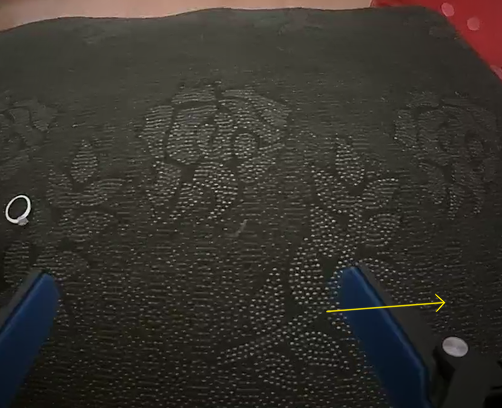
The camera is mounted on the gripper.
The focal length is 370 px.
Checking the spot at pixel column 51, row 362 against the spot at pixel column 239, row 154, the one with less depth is the spot at pixel column 51, row 362.
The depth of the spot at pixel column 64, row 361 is 16.3 centimeters.
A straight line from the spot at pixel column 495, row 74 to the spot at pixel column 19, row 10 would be 152.1 centimeters long.
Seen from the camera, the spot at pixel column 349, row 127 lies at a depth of 23.4 centimeters.
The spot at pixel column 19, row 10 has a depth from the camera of 108.8 centimeters.
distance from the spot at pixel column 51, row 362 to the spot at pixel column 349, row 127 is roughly 22.5 centimeters
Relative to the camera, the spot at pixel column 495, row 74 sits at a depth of 26.7 centimeters.
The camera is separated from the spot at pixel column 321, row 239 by 19.8 centimeters.
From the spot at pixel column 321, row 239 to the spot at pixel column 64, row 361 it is 15.1 centimeters.
